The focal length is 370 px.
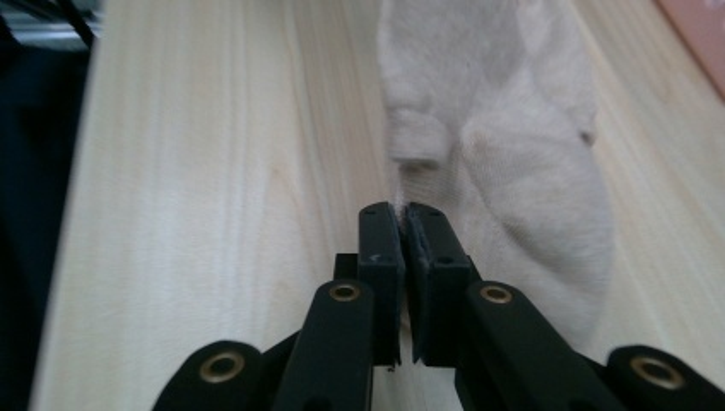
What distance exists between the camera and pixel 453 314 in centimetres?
7.4

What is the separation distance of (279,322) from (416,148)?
0.073 metres

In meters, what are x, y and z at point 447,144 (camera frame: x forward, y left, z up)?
(0.135, -0.031, 0.022)

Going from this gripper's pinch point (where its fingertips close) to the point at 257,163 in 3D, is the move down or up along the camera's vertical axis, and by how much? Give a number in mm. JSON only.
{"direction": "up", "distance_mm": 22}

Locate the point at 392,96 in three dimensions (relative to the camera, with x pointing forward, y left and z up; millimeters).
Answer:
(145, -12, 42)

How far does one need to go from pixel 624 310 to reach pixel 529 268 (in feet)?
0.134

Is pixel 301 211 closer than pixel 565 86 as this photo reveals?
Yes

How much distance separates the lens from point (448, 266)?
7.3 cm

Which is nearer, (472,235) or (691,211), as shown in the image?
(472,235)

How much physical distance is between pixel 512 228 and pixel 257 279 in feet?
0.269

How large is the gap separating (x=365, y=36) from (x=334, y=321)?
148mm

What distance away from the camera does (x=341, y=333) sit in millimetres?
57

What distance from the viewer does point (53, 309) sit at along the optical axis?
0.367 ft

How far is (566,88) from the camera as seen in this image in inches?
6.40

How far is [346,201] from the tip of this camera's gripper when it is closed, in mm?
28

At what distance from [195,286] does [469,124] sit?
11.2 centimetres

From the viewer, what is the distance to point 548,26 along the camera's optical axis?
17.4 cm

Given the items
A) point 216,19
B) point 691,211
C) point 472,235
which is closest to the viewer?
point 472,235

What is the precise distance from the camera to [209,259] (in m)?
0.122

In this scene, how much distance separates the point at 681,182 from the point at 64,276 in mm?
227

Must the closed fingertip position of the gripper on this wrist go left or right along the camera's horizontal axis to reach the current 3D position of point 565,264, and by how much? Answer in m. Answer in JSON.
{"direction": "right", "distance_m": 0.050}

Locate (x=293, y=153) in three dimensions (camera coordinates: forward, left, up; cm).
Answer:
(14.2, 2.6, 2.0)

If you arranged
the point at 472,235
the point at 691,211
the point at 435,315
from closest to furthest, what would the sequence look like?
the point at 435,315 → the point at 472,235 → the point at 691,211

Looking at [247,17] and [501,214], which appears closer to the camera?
[501,214]

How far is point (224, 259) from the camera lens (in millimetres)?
122

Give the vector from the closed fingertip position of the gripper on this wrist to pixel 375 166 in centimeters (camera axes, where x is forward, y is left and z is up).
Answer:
(2.5, 0.4, 2.1)

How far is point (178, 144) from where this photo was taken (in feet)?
0.459
